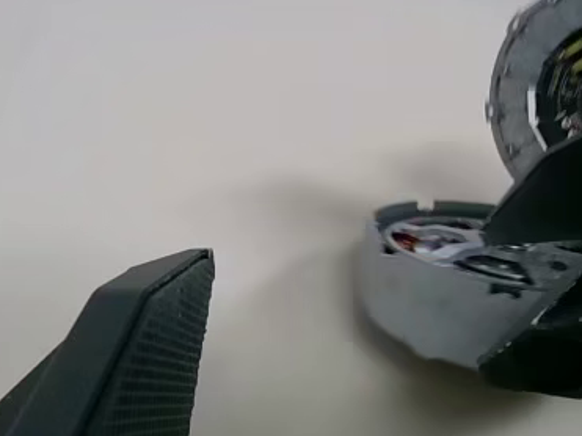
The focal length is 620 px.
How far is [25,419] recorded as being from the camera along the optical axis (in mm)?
63

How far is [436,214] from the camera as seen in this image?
207mm

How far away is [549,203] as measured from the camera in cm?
13.5

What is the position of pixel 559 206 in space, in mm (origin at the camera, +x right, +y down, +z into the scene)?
(61, -3, 134)

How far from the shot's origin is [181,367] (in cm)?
8.7

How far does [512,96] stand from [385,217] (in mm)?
55

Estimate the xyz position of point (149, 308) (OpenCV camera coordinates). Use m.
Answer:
(-0.017, 0.011, 0.076)

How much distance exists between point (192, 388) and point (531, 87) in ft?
0.438

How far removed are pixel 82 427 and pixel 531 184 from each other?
11.0 cm

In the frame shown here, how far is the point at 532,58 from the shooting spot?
172 millimetres

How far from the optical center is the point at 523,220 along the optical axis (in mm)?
136

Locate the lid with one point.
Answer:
[440, 294]

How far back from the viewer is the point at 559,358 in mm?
122

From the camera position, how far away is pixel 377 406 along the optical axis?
6.63 inches
